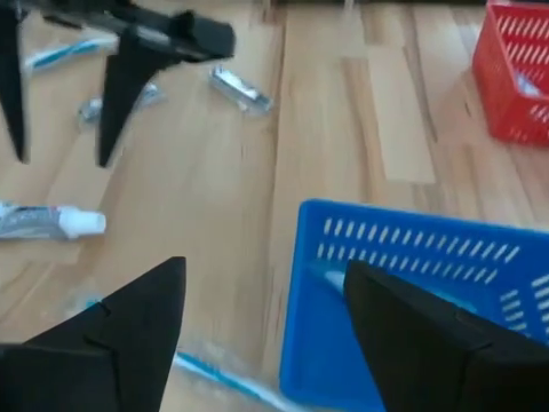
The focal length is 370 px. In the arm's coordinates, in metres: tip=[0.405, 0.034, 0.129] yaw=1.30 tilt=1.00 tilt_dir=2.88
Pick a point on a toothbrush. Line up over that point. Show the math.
Toothbrush: pixel (247, 387)
Where the gripper would land: (259, 379)
Gap right in the picture ≈ -0.007 m
Gap up in the picture ≈ -0.005 m
Picture right, in the arm's axes = (cos(yaw), sin(yaw)) = (cos(1.30), sin(1.30)) = (0.267, 0.964)
Picture up, in the arm's axes = (-sin(yaw), cos(yaw)) = (-0.964, 0.267)
Move = gap right × picture right + gap up × picture up = -0.007 × (0.267, 0.964) + (-0.005) × (-0.964, 0.267) = (0.003, -0.008) m
New position = tip + move = (0.405, 0.034) + (0.003, -0.008) = (0.408, 0.026) m
Distance to move = √(0.003² + (-0.008)²) = 0.009 m
Lined up already (within 0.02 m)? 0.009 < 0.02, so yes
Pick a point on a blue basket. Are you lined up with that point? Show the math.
Blue basket: pixel (501, 269)
Where the gripper would land: (259, 379)
Gap right in the picture ≈ 0.157 m
Gap up in the picture ≈ 0.060 m
Picture right, in the arm's axes = (cos(yaw), sin(yaw)) = (cos(1.30), sin(1.30)) = (0.267, 0.964)
Picture up, in the arm's axes = (-sin(yaw), cos(yaw)) = (-0.964, 0.267)
Move = gap right × picture right + gap up × picture up = 0.157 × (0.267, 0.964) + 0.060 × (-0.964, 0.267) = (-0.016, 0.167) m
New position = tip + move = (0.405, 0.034) + (-0.016, 0.167) = (0.389, 0.201) m
Distance to move = √((-0.016)² + 0.167²) = 0.168 m
Lined up (within 0.02 m)? 0.168 ≥ 0.02, so no
